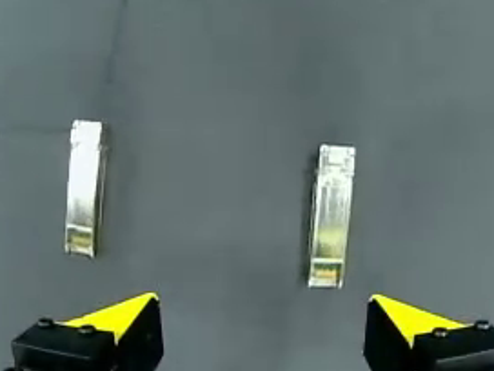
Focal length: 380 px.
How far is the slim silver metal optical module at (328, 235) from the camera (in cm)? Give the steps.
Actual size ≈ 5.8 cm
Opposite edges: (324, 285), (336, 146)
Size in pixels = √((336 − 324)² + (285 − 146)²) = 140 px
Depth = focal length × actual size ÷ size in pixels = 380 × 5.8 ÷ 140 = 15.7 cm
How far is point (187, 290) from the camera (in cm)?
15.3
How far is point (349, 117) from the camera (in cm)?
15.9
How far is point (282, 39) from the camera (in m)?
0.161
